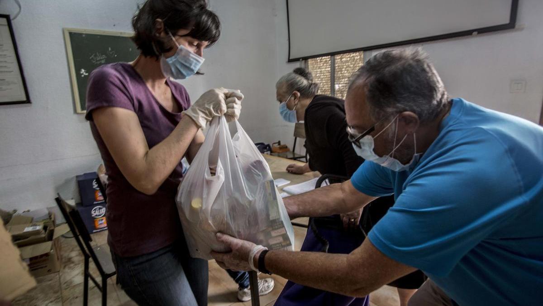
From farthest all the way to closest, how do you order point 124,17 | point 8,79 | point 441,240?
point 124,17 > point 8,79 > point 441,240

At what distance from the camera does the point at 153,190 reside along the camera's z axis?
0.75m

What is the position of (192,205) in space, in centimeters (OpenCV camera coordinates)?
(-23, 15, 78)

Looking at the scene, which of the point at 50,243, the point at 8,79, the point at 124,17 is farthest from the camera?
the point at 124,17

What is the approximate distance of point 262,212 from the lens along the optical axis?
0.83m

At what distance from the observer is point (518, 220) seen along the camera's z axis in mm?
629

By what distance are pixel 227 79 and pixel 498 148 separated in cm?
373

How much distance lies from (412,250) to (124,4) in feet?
11.6

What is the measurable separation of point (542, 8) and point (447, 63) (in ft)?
2.40

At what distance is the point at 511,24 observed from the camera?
2281 millimetres

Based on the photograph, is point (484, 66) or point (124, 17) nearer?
point (484, 66)

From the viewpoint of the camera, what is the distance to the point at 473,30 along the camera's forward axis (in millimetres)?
2484

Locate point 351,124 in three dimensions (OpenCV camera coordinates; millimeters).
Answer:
(251, -89, 857)

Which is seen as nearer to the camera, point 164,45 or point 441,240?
point 441,240

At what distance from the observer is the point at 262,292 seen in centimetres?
184

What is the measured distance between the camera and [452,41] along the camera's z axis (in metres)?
2.66

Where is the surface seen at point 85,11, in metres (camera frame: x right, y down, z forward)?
(-1.87, -1.42, 2.76)

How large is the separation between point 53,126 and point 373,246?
3230mm

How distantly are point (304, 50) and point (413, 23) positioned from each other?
5.26 ft

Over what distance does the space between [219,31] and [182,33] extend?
128 mm

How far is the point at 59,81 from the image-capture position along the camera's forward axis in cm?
272

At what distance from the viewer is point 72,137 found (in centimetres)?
285

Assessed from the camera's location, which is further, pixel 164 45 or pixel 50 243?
pixel 50 243
